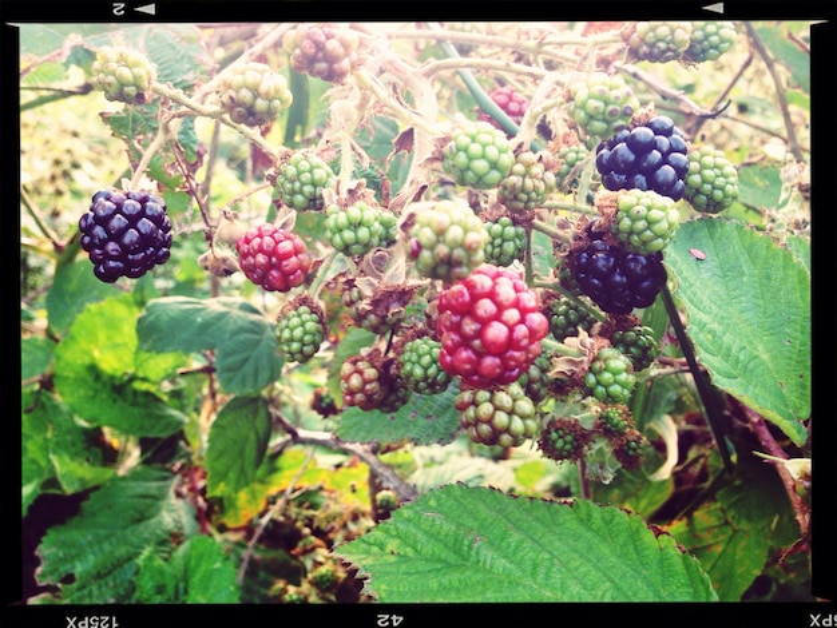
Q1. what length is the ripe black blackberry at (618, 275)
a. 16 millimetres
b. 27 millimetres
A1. a

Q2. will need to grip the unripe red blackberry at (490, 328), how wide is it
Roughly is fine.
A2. 19 millimetres

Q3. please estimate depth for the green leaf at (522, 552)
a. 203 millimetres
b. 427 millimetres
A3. a

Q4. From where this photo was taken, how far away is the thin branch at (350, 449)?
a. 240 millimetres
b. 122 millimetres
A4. a

